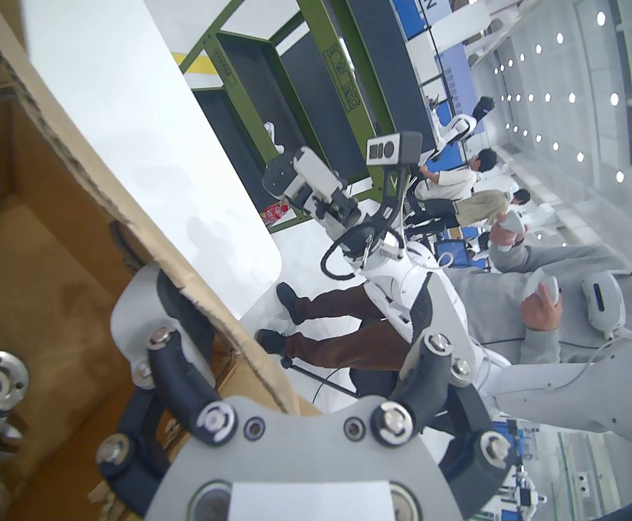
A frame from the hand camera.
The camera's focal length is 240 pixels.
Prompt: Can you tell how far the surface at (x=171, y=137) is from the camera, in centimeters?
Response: 36.5 centimeters.

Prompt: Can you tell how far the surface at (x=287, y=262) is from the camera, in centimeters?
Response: 149.3 centimeters.

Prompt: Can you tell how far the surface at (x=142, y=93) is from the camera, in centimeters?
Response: 33.6 centimeters.

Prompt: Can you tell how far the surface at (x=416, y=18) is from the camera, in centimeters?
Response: 363.8 centimeters.

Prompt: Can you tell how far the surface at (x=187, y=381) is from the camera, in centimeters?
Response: 6.8 centimeters.

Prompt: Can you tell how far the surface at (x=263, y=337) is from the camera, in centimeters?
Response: 116.0 centimeters.

